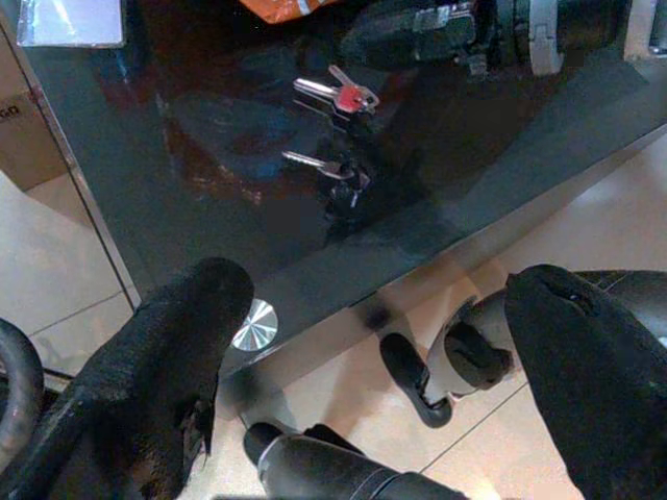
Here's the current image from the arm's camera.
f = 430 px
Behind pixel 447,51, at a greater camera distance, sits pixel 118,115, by 5.3 cm.
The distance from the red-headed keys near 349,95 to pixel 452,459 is 67.5 cm.
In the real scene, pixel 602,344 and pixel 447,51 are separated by 17.2 cm, point to point.
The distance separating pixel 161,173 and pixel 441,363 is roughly 38.7 cm.
